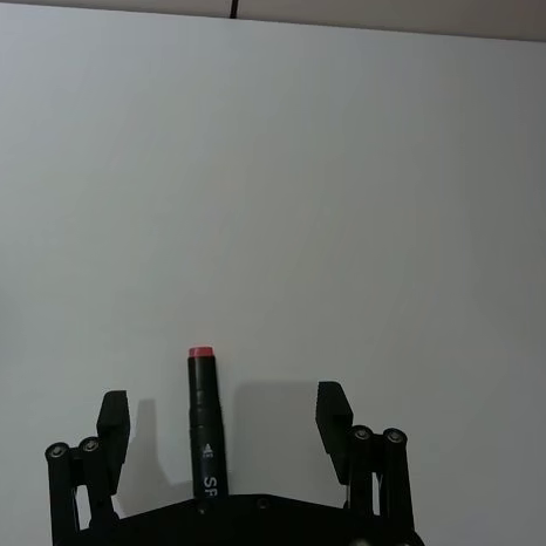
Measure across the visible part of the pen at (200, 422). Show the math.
True size ~ 1.8 cm
Edge pixels: (188, 423), (223, 421)
Size in the image = sqrt((223 - 188)**2 + (423 - 421)**2) = 35 px
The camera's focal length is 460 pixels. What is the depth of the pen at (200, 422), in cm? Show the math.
Depth = focal length * true size / size in the image = 460 * 1.8 / 35 = 23.7 cm
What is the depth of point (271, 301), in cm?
29.5
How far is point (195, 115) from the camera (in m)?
0.344
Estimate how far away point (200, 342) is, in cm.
27.9
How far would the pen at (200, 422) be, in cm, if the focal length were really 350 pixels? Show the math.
Depth = focal length * true size / size in the image = 350 * 1.8 / 35 = 18.0 cm
